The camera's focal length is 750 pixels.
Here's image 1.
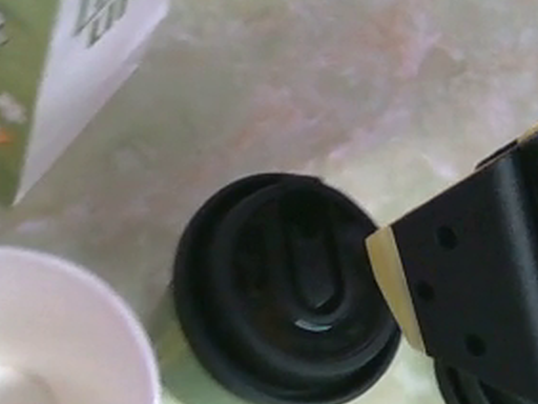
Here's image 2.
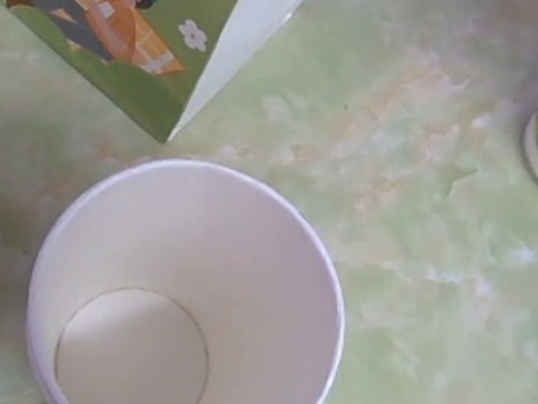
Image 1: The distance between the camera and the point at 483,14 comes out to 0.538 metres.
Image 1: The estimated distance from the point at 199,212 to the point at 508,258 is 0.129 metres.
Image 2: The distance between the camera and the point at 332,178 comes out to 0.383 metres.
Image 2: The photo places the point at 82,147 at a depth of 0.345 metres.
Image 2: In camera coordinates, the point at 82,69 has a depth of 0.353 metres.
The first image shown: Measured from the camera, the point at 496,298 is 0.170 metres away.
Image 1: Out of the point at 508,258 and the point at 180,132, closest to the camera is the point at 508,258.
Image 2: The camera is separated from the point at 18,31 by 0.354 metres.
